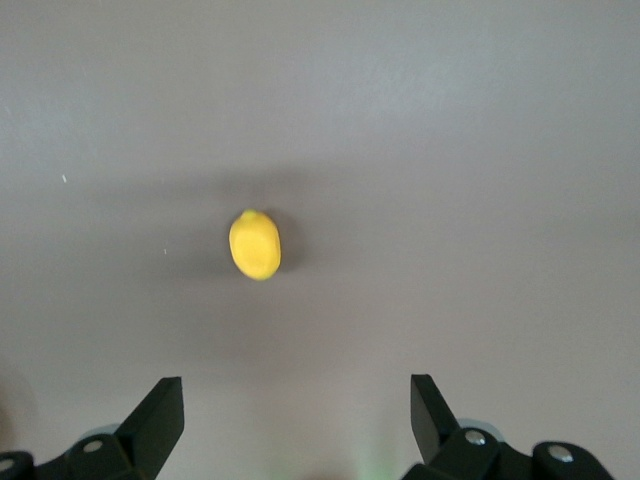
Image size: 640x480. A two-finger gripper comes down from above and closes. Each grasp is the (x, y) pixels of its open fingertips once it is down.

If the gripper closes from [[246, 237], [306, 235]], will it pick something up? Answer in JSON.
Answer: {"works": false, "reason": "finger_hits_object"}

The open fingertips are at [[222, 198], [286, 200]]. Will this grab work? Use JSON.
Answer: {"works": false, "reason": "misses"}

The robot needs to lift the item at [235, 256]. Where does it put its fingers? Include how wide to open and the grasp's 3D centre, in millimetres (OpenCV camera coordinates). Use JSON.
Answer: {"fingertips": [[226, 243], [288, 243]], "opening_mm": 81, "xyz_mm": [-84, 3, 501]}

